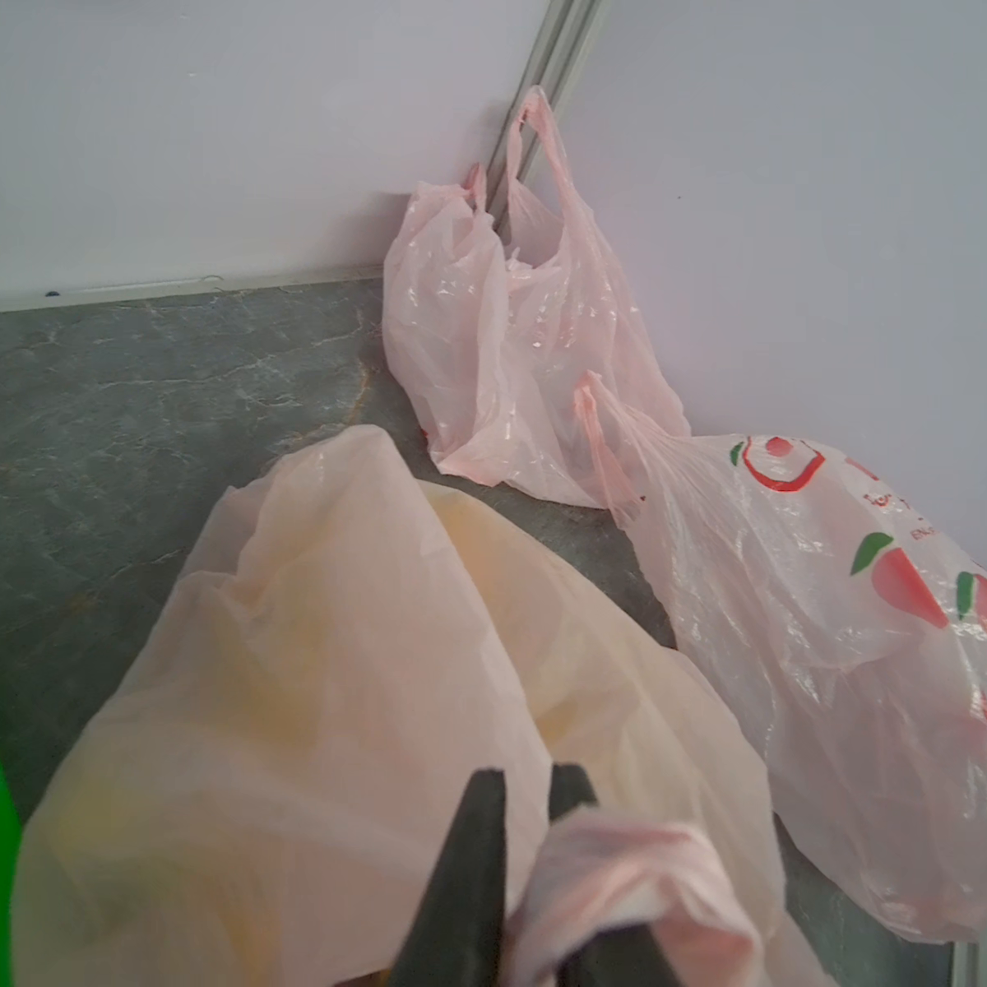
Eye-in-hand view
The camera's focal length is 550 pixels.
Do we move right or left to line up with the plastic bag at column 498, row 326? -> left
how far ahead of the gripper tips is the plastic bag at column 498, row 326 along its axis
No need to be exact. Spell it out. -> fourteen inches
